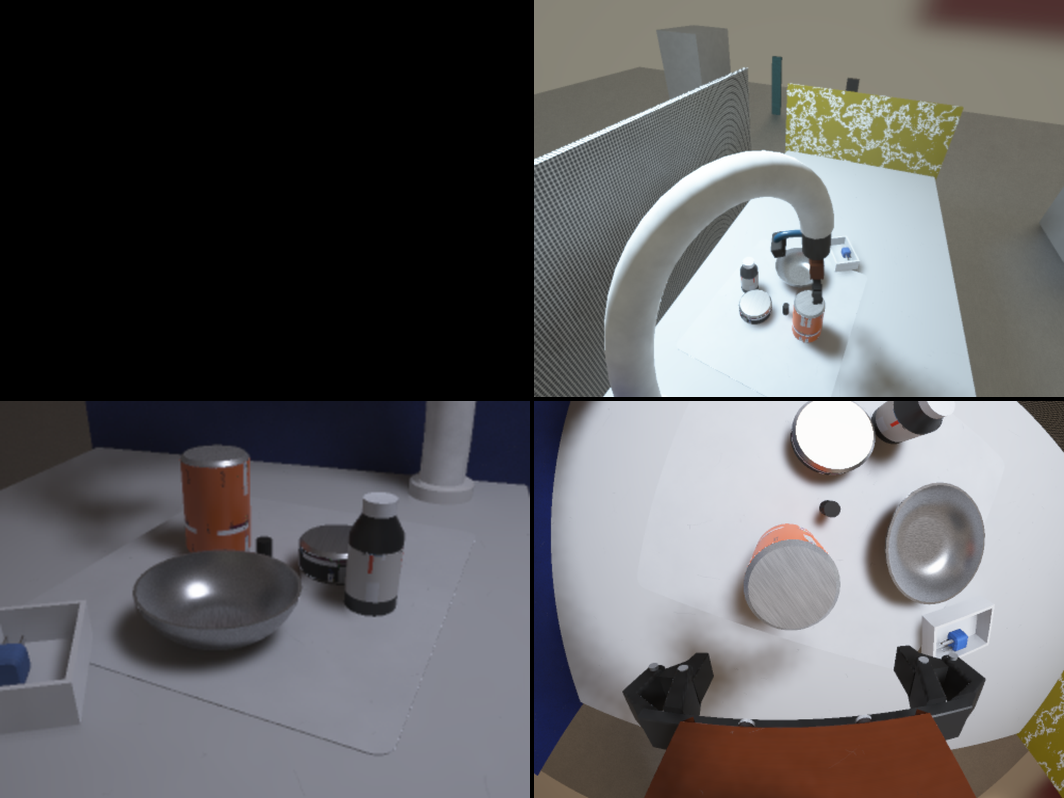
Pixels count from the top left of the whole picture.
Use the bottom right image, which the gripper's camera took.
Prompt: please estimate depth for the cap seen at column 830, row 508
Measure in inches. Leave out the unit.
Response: 9.5

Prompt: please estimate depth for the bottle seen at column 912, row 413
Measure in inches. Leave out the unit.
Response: 6.4

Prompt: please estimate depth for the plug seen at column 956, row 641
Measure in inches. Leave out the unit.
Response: 13.0

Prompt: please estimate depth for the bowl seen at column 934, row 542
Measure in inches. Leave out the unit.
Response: 11.5

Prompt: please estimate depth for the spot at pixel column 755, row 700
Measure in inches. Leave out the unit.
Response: 14.9

